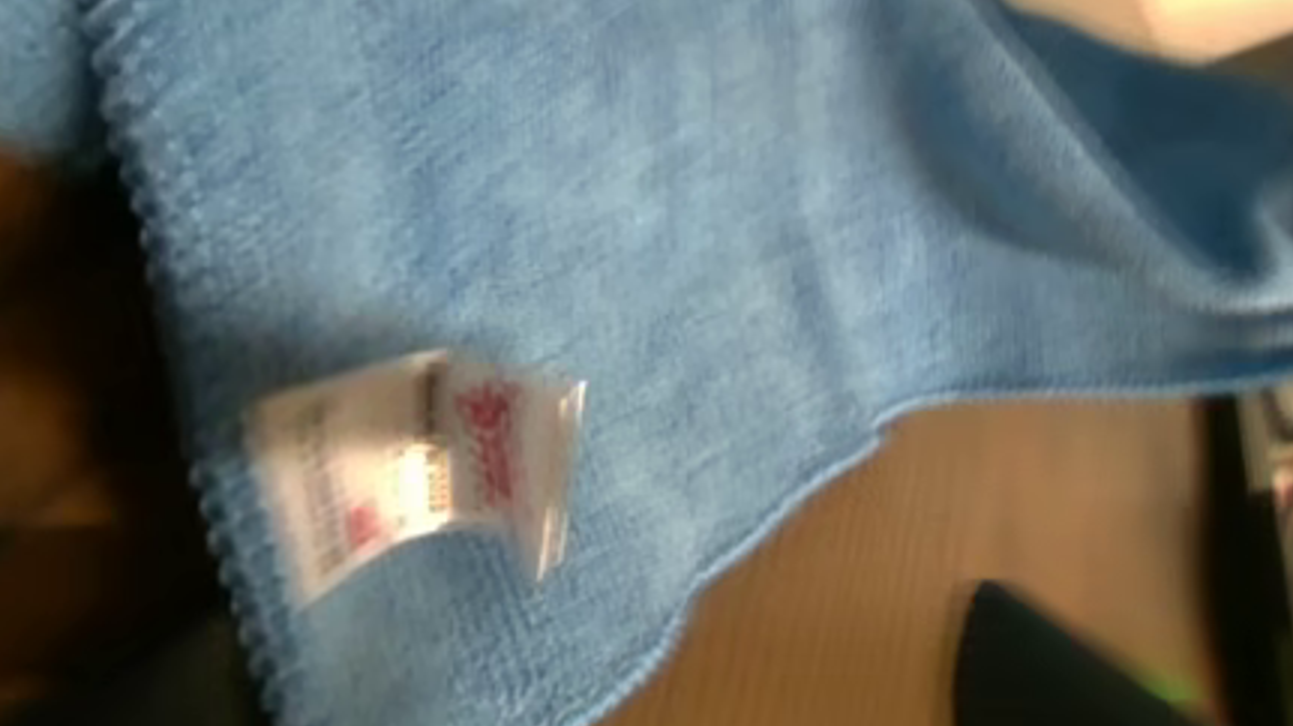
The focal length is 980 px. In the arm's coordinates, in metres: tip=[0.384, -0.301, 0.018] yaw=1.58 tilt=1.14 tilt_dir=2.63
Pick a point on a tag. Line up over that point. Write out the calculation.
Tag: at (406, 448)
Going straight down, the gripper lands at: (426, 641)
Gap right in the image ≈ -0.010 m
Gap up in the image ≈ 0.020 m
Image right, in the arm's axes = (cos(yaw), sin(yaw)) = (cos(1.58), sin(1.58)) = (-0.009, 1.000)
Image up, in the arm's axes = (-sin(yaw), cos(yaw)) = (-1.000, -0.009)
Move = gap right × image right + gap up × image up = -0.010 × (-0.009, 1.000) + 0.020 × (-1.000, -0.009) = (-0.020, -0.010) m
New position = tip + move = (0.384, -0.301) + (-0.020, -0.010) = (0.364, -0.311) m
Distance to move = √((-0.020)² + (-0.010)²) = 0.022 m
Lined up to begin with (within 0.02 m)? 0.022 ≥ 0.02, so no
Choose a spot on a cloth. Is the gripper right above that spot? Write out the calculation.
Cloth: at (574, 100)
Going straight down, the gripper lands at: (426, 641)
Gap right in the image ≈ 0.017 m
Gap up in the image ≈ 0.083 m
Image right, in the arm's axes = (cos(yaw), sin(yaw)) = (cos(1.58), sin(1.58)) = (-0.009, 1.000)
Image up, in the arm's axes = (-sin(yaw), cos(yaw)) = (-1.000, -0.009)
Move = gap right × image right + gap up × image up = 0.017 × (-0.009, 1.000) + 0.083 × (-1.000, -0.009) = (-0.083, 0.016) m
New position = tip + move = (0.384, -0.301) + (-0.083, 0.016) = (0.301, -0.285) m
Distance to move = √((-0.083)² + 0.016²) = 0.085 m
Lined up (within 0.02 m)? 0.085 ≥ 0.02, so no
